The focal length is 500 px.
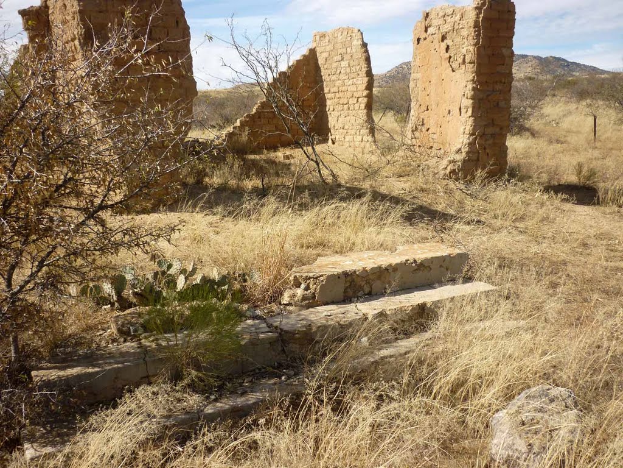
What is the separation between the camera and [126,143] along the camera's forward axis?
314 cm

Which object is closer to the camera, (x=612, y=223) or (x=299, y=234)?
(x=299, y=234)

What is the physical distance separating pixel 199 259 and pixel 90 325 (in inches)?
55.7

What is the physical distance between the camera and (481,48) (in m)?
8.09

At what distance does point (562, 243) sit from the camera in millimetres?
6125

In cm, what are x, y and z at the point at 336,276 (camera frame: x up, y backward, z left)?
(-35, -409, -21)

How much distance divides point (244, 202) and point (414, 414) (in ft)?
15.4

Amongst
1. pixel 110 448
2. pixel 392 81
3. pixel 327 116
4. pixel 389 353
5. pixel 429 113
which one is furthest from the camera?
pixel 392 81

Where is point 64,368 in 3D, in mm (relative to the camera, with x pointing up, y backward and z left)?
(-798, -2938, 1465)

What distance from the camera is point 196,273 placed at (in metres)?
4.29

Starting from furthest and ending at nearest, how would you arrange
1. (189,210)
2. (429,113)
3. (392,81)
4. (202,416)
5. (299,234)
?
(392,81) > (429,113) > (189,210) > (299,234) > (202,416)

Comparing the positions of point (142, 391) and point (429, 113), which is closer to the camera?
point (142, 391)

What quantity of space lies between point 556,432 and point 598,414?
1.72 feet

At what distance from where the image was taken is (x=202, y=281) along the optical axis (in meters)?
3.81

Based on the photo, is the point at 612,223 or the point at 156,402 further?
the point at 612,223

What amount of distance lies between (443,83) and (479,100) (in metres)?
0.95

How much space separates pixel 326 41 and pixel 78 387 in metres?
10.6

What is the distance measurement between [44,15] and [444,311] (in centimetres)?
776

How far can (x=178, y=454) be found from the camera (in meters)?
2.65

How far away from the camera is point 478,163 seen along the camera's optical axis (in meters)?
8.62

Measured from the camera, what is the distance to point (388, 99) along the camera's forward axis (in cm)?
2416

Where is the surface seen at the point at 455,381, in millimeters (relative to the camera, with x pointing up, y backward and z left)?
(-922, -3113, -907)

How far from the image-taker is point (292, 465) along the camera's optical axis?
7.89 ft
